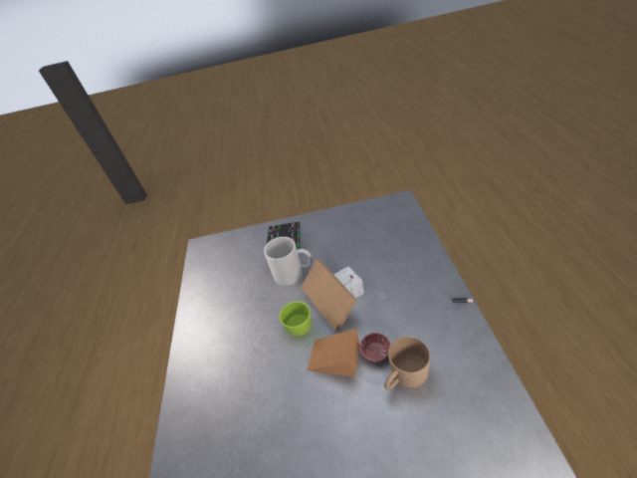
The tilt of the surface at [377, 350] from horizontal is 1°.
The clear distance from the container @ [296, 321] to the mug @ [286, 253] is 0.096 m.
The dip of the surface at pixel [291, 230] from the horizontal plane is 8°.
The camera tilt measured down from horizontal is 43°.
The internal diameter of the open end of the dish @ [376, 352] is 0.063 m.
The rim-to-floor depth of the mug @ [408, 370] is 0.057 m.
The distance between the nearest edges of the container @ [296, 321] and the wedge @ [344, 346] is 0.029 m.
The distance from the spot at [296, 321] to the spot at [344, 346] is 0.172 m.
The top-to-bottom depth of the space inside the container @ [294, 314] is 0.042 m.
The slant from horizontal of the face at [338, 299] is 48°.
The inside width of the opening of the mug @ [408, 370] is 0.077 m.
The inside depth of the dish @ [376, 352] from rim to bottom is 0.024 m.
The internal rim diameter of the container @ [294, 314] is 0.069 m.
